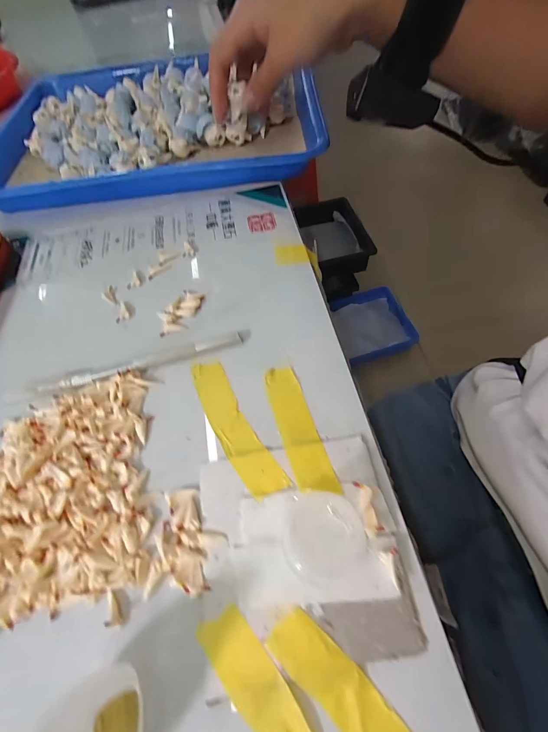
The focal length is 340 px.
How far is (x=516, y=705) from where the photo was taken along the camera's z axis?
0.248m

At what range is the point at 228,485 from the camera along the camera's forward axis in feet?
0.587

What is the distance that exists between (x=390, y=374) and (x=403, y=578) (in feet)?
3.013

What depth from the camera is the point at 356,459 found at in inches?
7.11

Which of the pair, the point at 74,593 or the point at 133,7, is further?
the point at 133,7

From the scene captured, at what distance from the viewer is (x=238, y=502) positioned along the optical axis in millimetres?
174

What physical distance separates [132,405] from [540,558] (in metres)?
0.298

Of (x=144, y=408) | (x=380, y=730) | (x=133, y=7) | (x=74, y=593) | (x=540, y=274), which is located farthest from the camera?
(x=540, y=274)

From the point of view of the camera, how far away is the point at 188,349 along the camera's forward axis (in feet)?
0.737

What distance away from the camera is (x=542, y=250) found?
1.265 meters

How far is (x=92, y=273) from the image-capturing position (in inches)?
10.98

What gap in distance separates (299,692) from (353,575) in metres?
0.047

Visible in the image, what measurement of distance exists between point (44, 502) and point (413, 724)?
0.187m

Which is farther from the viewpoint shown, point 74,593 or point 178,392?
point 178,392

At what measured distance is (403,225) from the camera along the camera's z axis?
141.1 centimetres

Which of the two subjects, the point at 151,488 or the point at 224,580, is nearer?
the point at 224,580

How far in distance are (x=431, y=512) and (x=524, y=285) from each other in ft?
4.067

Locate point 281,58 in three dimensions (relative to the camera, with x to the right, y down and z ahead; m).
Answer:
(0.006, -0.234, 0.263)

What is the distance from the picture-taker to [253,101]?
298mm

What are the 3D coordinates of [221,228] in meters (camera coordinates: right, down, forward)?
(-0.044, -0.115, 0.290)

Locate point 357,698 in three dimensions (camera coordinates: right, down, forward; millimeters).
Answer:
(32, 129, 134)

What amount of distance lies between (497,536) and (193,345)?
0.287 meters

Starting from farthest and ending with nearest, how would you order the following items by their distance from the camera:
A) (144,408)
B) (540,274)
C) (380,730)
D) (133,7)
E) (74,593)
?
(540,274), (133,7), (144,408), (74,593), (380,730)
